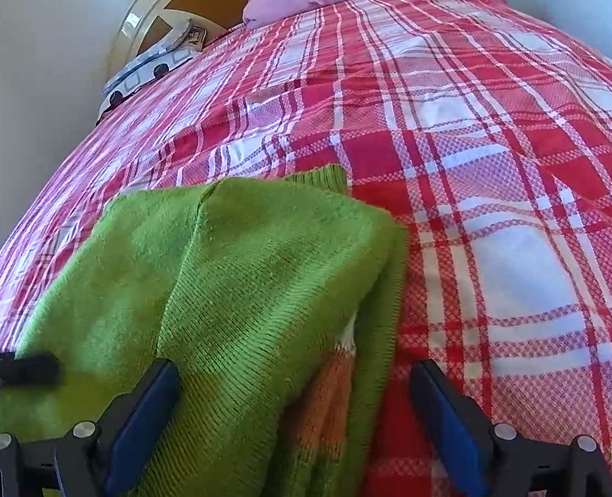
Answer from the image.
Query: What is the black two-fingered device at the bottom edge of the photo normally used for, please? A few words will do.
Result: Gripping and picking things up.
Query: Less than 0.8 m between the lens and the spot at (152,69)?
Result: nope
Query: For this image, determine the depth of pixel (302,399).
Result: 0.090 m
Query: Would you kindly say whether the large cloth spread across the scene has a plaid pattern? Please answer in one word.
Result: Yes
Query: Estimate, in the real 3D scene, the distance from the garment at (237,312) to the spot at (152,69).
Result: 1.512 m
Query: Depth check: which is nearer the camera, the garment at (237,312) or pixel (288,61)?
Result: the garment at (237,312)
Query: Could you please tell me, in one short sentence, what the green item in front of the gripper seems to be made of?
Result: It seems to be made of knitted fabric.
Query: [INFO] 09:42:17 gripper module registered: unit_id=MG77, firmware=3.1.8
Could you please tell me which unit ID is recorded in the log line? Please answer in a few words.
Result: MG77
